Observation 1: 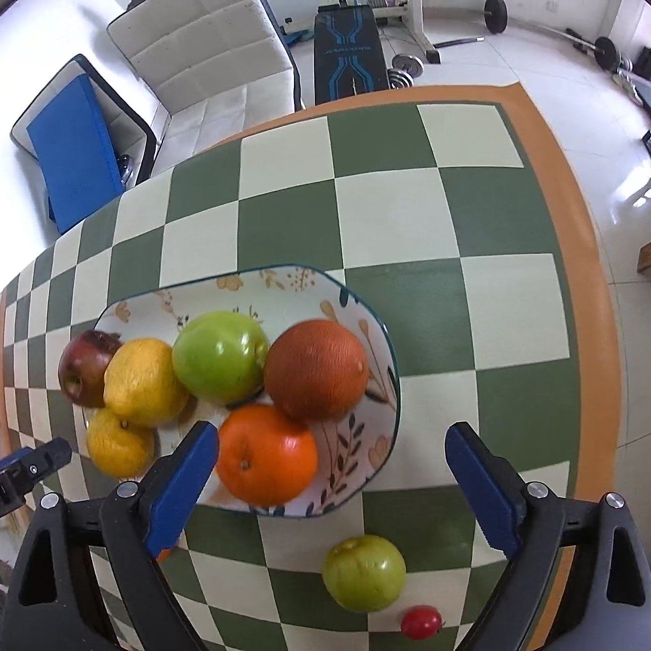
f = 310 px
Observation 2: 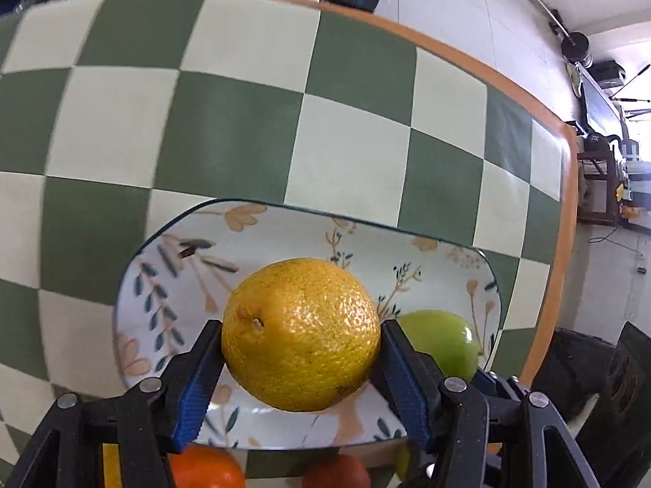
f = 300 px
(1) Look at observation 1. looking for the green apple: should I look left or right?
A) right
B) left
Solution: B) left
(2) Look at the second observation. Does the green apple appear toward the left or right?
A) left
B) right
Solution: B) right
